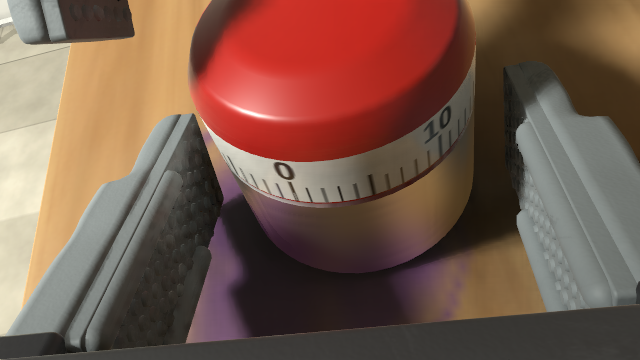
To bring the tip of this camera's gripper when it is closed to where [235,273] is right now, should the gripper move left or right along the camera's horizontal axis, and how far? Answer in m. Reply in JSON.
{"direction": "left", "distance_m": 0.031}

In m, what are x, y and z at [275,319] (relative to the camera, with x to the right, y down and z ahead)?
(-0.011, 0.035, 0.147)

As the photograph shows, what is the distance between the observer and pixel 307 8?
0.117 metres

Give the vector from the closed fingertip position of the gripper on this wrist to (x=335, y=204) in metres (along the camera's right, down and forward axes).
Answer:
(-0.005, 0.016, -0.030)

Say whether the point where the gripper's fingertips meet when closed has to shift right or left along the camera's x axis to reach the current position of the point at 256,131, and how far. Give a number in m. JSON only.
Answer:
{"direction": "left", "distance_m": 0.020}

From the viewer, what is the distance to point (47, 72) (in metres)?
1.727

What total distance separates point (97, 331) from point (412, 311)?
0.250 ft

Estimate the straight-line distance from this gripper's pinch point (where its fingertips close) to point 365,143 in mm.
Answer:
46

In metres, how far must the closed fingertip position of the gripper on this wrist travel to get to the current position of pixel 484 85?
0.052

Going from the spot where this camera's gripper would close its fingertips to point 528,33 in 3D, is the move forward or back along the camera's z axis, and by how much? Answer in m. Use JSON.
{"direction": "forward", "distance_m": 0.034}

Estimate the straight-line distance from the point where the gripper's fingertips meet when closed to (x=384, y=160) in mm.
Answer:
42

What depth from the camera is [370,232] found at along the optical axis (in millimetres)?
131

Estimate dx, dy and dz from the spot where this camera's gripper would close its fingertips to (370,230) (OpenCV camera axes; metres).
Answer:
(0.003, 0.022, -0.022)

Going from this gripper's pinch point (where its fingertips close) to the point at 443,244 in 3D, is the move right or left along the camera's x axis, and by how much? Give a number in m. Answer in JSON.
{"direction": "right", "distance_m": 0.023}

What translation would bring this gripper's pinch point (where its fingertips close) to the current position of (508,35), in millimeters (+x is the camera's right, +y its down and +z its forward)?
(52, -35, 35)

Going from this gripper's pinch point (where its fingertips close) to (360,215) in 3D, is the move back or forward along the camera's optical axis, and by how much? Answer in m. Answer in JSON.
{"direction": "back", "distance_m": 0.028}

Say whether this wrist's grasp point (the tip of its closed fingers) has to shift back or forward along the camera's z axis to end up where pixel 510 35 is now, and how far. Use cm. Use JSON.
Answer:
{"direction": "forward", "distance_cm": 3.5}

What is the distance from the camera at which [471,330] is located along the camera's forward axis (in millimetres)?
65

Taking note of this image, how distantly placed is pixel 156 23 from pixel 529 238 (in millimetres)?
169

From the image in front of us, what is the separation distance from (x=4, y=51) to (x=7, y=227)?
0.710 m
